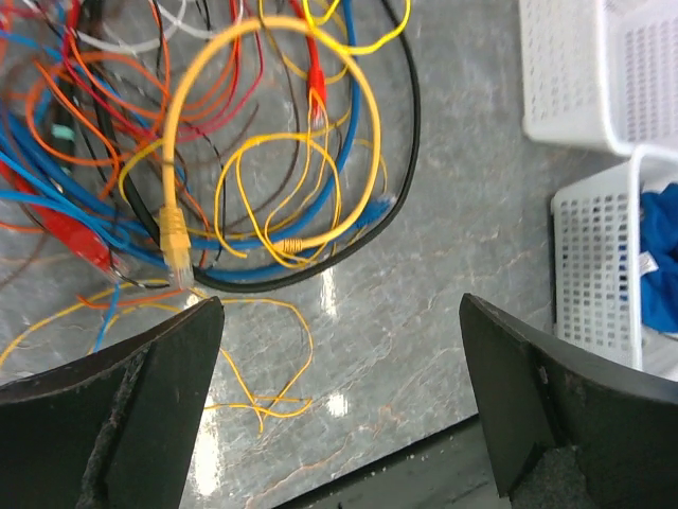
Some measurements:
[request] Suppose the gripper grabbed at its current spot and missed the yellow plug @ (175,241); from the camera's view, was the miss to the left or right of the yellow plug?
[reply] right
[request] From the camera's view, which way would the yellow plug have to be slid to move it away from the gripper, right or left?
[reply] left
